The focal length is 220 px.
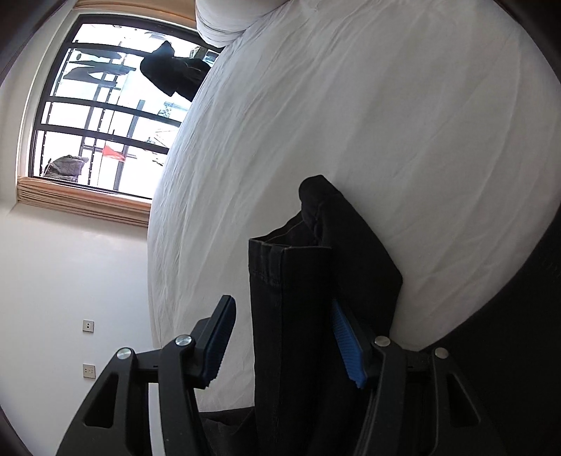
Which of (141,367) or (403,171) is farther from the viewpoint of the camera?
(403,171)

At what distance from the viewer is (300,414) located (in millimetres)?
107

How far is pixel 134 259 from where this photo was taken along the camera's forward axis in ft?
6.59

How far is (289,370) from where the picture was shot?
11.0 cm

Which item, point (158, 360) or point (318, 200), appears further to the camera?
point (318, 200)

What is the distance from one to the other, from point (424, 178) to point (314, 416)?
6.13 inches

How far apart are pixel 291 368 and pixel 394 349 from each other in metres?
0.07

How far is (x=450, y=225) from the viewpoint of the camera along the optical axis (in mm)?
75

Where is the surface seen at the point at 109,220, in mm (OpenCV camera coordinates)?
(-2217, -311, 2211)

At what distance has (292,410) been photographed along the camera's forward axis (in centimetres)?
10.8

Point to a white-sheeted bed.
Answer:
(385, 122)

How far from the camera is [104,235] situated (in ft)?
6.42

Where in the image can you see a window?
(105, 105)

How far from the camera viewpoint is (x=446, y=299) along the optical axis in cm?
7.1

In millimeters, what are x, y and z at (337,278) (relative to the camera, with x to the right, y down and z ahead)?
(32, 19, 112)

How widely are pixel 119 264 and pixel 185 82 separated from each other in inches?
80.32

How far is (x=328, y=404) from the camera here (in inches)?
3.97

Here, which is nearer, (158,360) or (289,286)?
(158,360)

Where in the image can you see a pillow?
(224, 25)

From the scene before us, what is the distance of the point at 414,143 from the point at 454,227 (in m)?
0.05
